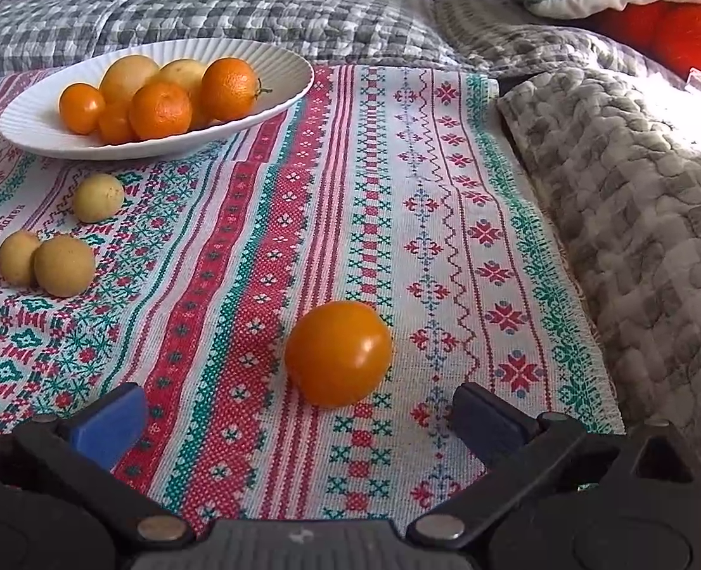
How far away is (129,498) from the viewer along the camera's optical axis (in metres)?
0.060

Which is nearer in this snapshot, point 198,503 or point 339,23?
point 198,503

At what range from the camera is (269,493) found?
0.126m

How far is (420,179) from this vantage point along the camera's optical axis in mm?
260

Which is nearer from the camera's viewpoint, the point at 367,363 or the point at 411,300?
the point at 367,363

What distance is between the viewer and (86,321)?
16.3 cm

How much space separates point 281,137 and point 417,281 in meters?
0.150

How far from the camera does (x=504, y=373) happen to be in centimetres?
16.3

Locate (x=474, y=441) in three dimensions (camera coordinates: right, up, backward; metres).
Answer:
(0.034, -0.042, -0.120)

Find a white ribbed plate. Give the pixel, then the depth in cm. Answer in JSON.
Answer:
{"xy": [38, 129], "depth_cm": 23.7}

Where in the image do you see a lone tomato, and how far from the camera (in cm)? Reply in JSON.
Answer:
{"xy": [339, 354], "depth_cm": 14.1}

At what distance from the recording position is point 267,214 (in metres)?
0.226

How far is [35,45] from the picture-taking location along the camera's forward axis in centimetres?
38.2

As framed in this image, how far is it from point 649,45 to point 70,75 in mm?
582

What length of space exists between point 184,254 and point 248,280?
1.36 inches

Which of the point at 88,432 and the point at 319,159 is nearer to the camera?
the point at 88,432

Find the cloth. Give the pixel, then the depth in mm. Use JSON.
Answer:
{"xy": [367, 231], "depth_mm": 224}

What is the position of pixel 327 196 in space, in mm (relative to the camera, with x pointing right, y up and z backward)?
(-11, 44, -233)

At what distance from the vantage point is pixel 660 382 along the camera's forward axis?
0.154 meters

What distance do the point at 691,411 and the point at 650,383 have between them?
2.6 cm
